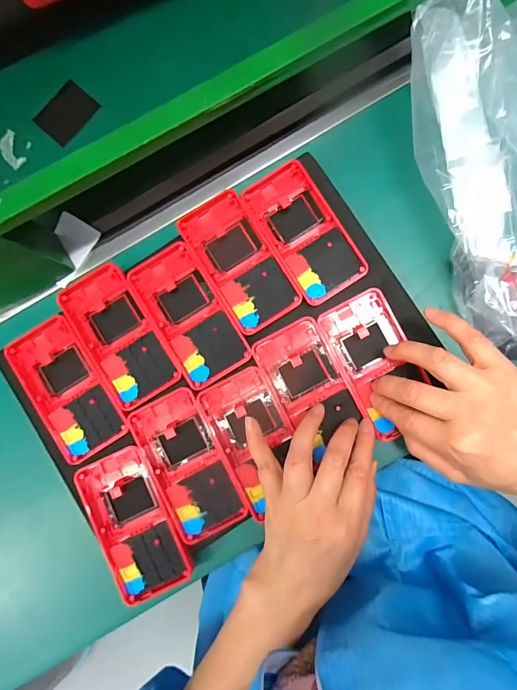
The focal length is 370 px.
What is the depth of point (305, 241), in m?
0.324
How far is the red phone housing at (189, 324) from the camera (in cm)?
32.7
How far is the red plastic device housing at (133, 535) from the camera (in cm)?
32.1
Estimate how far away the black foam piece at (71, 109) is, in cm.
25.6
